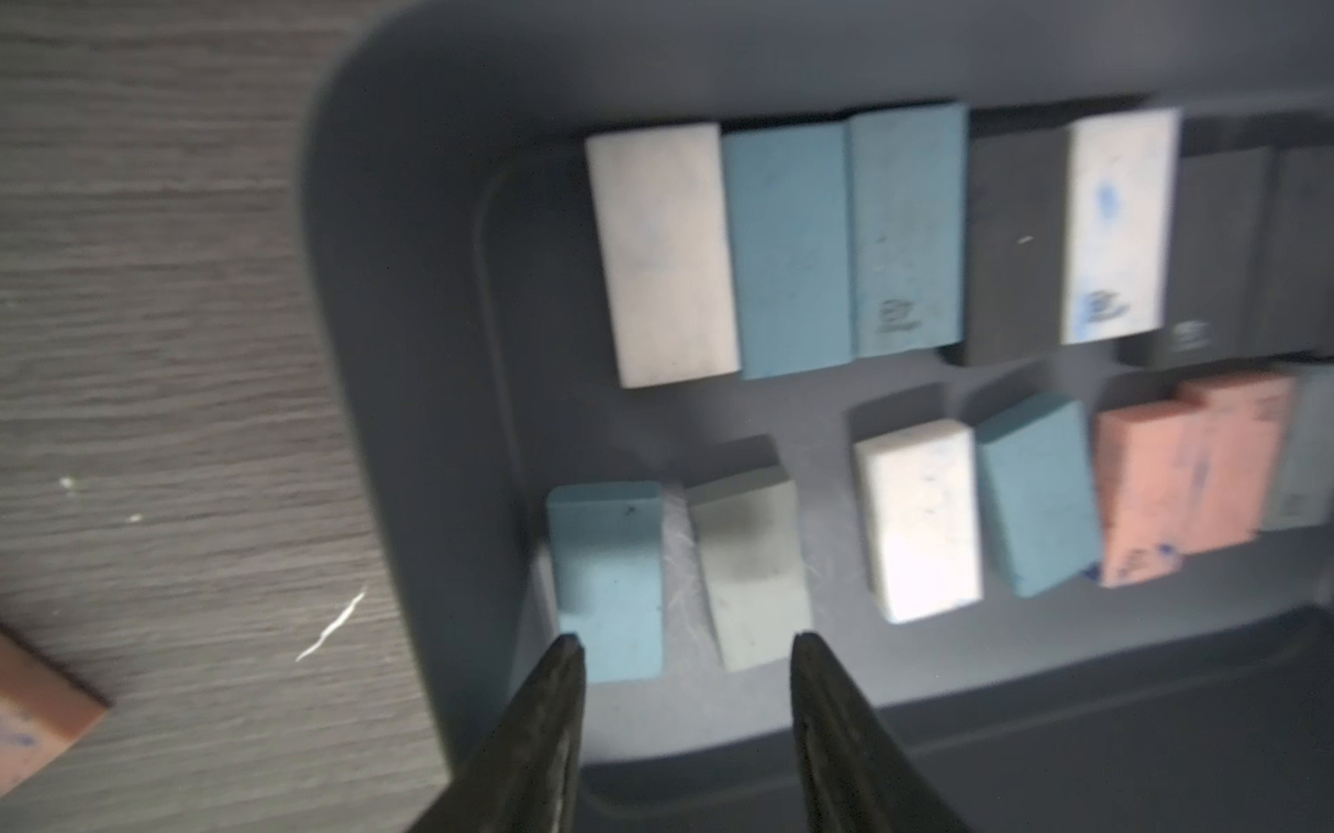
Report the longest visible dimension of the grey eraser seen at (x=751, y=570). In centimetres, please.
4.6 cm

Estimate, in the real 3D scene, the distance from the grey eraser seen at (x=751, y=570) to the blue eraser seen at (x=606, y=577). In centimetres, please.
3.5 cm

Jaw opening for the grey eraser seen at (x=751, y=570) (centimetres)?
2.4 cm

